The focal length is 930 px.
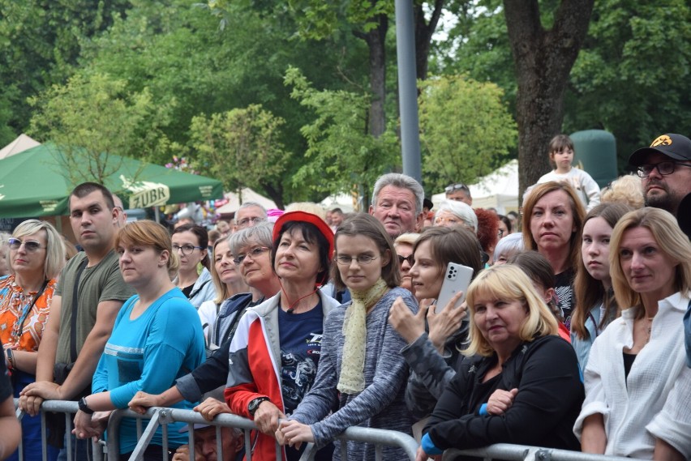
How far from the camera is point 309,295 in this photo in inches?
188

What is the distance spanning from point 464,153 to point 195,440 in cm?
1887

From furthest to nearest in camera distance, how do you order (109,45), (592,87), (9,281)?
(109,45)
(592,87)
(9,281)

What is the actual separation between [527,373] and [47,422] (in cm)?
352

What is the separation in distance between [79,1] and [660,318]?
4243 cm

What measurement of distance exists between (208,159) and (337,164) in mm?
14278

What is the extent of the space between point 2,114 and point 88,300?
32045 millimetres

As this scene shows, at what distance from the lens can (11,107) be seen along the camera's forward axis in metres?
37.8

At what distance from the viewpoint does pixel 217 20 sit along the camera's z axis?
3184 centimetres

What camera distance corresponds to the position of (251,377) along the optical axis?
15.3 ft

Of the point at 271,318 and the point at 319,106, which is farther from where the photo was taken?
the point at 319,106

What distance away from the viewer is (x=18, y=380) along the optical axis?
647 cm

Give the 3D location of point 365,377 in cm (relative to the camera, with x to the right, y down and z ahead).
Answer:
(9, 68, 427)

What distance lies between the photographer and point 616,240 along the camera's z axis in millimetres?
3678

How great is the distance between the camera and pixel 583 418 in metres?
3.49

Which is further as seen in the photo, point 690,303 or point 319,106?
point 319,106

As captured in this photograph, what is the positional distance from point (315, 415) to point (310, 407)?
0.04 metres

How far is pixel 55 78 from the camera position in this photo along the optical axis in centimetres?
3847

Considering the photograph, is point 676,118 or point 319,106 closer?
point 319,106

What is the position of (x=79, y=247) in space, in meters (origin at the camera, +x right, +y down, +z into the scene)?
(-4.90, 0.31, 17.03)

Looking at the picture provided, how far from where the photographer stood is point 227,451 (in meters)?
4.87

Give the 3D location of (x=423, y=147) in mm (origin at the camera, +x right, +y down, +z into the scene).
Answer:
(2149, -2272, 25422)

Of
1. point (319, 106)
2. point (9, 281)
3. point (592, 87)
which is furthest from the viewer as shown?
point (592, 87)
